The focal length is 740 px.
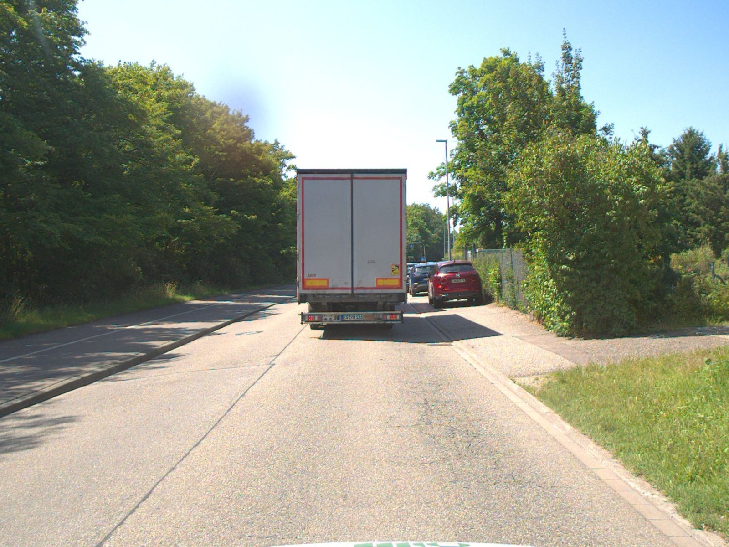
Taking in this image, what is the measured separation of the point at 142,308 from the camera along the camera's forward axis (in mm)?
30294

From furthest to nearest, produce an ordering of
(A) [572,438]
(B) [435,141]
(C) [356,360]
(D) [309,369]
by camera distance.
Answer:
(B) [435,141] > (C) [356,360] > (D) [309,369] > (A) [572,438]

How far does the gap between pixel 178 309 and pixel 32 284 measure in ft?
20.2

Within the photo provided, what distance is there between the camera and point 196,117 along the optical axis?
4494 cm

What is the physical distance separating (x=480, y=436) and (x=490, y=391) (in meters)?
2.61

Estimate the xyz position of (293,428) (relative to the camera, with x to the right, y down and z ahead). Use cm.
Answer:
(-69, 144, 719)

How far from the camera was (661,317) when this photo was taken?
17.2m

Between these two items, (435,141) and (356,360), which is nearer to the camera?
(356,360)

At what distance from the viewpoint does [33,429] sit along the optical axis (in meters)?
8.22

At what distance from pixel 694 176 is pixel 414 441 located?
71.6 m

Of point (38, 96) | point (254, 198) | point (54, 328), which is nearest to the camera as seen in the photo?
point (54, 328)

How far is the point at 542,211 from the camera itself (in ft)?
49.3

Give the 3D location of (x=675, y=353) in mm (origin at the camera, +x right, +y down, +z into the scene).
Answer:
(4463, 1085, 10515)

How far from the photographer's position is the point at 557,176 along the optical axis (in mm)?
14809

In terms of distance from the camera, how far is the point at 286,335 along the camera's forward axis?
18359mm

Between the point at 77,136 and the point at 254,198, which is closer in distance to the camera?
the point at 77,136

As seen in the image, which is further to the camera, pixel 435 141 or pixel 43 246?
pixel 435 141

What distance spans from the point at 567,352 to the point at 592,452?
6802mm

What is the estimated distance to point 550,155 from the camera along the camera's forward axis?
46.9 feet

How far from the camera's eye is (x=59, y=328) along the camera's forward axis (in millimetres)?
21671

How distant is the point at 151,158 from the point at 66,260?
7.41 m

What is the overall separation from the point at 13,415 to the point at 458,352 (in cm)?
800

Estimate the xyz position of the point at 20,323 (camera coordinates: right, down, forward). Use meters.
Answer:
(-9.85, 1.38, 21.20)
